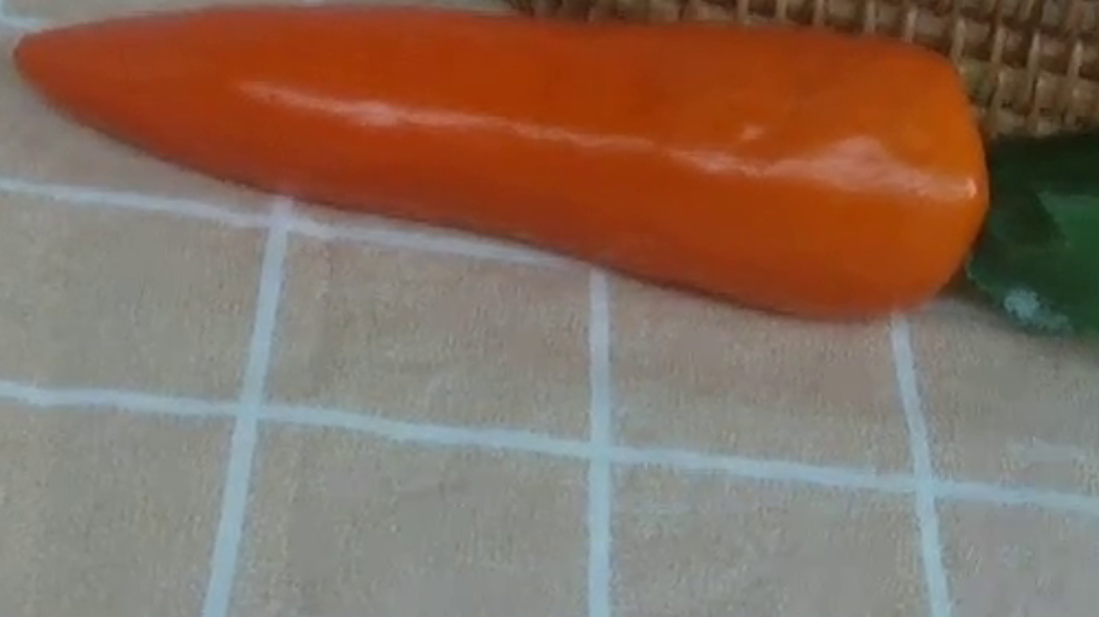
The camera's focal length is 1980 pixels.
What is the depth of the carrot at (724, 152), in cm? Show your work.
Actual size: about 4.2 cm
Edges: (706, 293), (741, 24)
Size in the image = sqrt((741 - 706)^2 + (293 - 24)^2) = 271 px
Depth = focal length * actual size / size in the image = 1980 * 4.2 / 271 = 30.7 cm
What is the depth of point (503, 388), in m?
0.303
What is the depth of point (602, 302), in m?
0.322
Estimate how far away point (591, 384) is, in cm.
30.9
